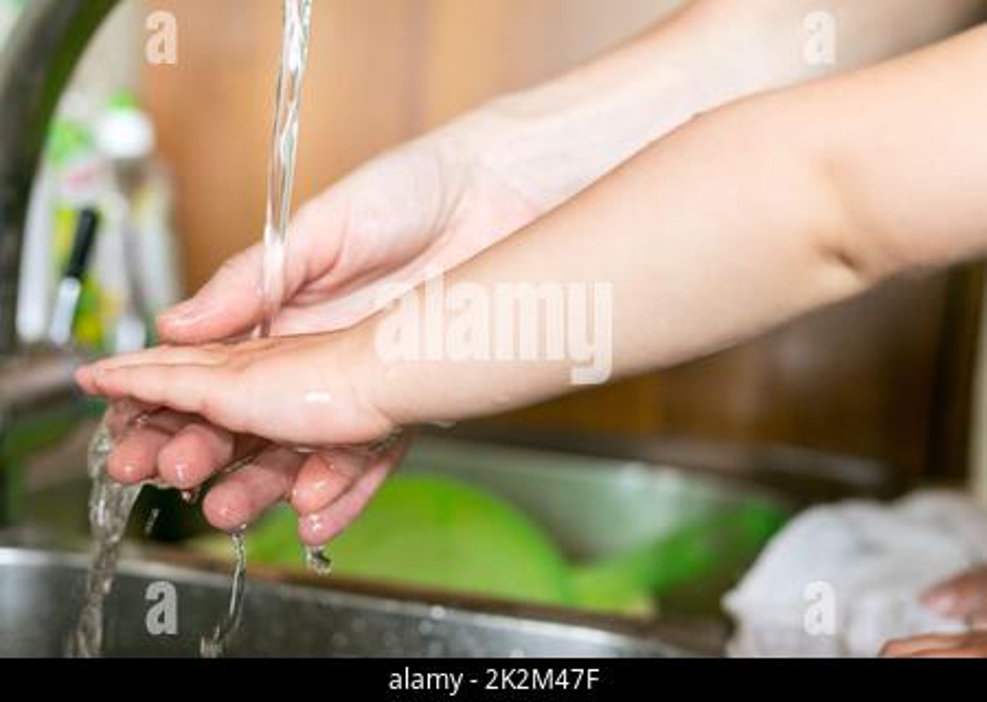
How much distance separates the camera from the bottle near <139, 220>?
Its depth is about 1.599 m.
